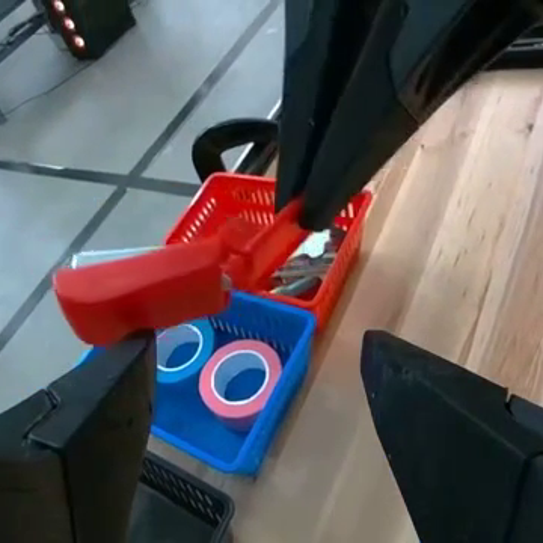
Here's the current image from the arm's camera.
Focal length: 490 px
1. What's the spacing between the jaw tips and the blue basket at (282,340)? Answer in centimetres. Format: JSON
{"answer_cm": 24.8}
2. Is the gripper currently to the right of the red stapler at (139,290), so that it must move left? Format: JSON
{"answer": true}
